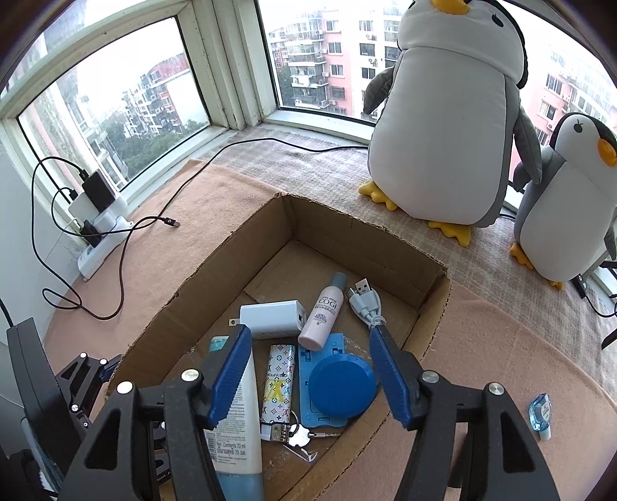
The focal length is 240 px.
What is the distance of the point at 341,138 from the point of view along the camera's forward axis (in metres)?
0.38

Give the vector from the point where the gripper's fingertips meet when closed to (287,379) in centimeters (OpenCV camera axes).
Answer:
(-1.8, 4.9, 3.9)

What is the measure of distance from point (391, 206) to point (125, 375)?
0.33 metres

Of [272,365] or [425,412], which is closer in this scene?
[425,412]

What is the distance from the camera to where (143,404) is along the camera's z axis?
0.187 ft

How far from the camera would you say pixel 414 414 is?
0.06 m

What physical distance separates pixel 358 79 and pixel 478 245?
1.056ft

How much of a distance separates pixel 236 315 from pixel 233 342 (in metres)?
0.13

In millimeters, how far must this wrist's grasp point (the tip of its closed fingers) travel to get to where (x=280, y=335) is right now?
61

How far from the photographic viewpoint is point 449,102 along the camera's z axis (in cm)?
14.5

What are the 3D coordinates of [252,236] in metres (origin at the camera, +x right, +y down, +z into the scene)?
(-0.052, -0.028, 0.209)

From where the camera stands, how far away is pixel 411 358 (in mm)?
84

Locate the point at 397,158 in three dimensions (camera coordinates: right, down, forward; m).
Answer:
(0.092, -0.115, 0.219)

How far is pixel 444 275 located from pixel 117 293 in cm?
38.3

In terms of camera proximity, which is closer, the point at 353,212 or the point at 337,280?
the point at 337,280

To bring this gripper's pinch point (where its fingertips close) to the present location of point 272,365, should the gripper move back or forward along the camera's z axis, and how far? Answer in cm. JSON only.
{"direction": "forward", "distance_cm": 4.9}

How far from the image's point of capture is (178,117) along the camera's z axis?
373mm

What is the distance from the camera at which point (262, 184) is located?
0.32 metres

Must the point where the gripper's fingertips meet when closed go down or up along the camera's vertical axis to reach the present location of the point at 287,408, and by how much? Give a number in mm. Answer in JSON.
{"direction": "down", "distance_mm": 68}

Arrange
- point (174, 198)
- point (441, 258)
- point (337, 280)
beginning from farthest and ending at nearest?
point (174, 198) → point (441, 258) → point (337, 280)

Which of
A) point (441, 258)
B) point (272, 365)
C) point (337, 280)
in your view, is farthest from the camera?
point (441, 258)

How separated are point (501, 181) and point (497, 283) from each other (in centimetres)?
11.2

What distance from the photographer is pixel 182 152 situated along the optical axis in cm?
40.3

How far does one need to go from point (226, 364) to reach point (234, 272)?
0.14 metres

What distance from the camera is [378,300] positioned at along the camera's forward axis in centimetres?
19.3

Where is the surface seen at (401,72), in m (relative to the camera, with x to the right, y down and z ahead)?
(0.090, -0.192, 0.162)

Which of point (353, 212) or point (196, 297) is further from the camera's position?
point (353, 212)
